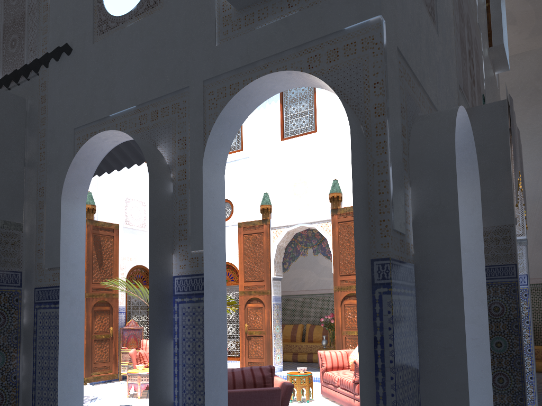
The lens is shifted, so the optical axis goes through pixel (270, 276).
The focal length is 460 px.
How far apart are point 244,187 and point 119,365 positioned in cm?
354

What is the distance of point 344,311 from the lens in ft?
21.6

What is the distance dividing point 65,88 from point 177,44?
34.5 inches

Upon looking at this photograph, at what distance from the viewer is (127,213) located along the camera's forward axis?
25.8 feet

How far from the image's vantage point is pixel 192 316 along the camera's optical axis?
2083mm

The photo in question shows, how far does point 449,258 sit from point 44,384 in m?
2.26

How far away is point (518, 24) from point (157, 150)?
7106 millimetres

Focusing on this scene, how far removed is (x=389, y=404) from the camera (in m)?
1.59

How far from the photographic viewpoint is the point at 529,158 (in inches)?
298

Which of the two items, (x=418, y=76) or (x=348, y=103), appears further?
(x=418, y=76)

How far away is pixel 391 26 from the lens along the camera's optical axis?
5.86 feet

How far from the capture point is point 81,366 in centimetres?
246

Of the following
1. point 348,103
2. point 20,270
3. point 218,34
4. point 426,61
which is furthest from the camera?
point 20,270

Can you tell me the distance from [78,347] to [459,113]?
2.22 meters

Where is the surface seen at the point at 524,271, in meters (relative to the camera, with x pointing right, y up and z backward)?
(2.13, 0.04, -3.91)

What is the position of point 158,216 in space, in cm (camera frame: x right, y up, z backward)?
(-51, 27, -211)

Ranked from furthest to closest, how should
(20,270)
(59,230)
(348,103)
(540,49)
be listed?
1. (540,49)
2. (20,270)
3. (59,230)
4. (348,103)

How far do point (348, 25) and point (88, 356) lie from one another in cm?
640

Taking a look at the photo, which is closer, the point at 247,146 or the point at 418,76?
the point at 418,76

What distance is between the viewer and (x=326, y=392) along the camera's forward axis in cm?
548

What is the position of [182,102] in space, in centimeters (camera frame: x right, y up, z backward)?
(-42, 82, -220)

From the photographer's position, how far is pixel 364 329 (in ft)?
5.12

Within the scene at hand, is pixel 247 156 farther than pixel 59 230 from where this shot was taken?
Yes
